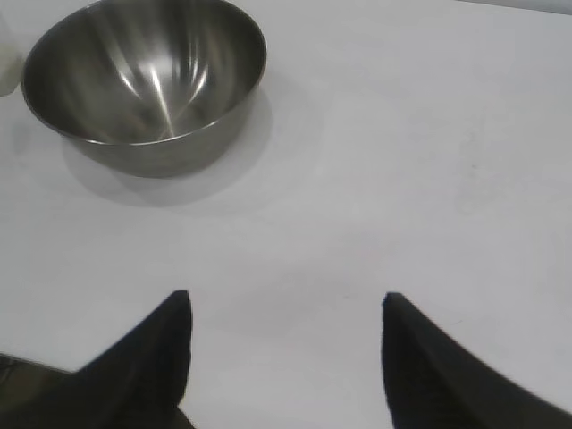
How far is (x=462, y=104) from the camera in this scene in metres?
0.365

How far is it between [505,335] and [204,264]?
17.8cm

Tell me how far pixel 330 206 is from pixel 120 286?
0.142m

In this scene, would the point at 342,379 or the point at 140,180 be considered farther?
the point at 140,180

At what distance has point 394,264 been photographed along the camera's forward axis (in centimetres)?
28.2

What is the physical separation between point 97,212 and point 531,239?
282 mm

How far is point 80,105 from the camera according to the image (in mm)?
343

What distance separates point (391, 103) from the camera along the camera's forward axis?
1.203 ft

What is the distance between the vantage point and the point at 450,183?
0.318 m

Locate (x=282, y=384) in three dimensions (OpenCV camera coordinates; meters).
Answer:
(-0.003, 0.095, 0.242)

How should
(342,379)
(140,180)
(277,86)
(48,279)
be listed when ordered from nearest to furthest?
(342,379)
(48,279)
(140,180)
(277,86)

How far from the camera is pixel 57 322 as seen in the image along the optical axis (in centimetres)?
26.5

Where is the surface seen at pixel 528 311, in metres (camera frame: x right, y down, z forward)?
(0.137, 0.061, 0.264)

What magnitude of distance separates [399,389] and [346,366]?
148 mm

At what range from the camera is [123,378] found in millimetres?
79

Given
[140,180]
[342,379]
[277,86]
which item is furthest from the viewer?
[277,86]

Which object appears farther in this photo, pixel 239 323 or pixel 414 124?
pixel 414 124

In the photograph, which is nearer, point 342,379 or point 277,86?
point 342,379

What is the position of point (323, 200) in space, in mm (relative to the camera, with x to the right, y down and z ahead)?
(23, -3, 312)

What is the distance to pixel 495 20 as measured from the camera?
42.9 cm

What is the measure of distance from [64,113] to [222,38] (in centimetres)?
13.1

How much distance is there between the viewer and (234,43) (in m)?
0.359

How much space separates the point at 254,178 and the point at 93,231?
0.366 feet
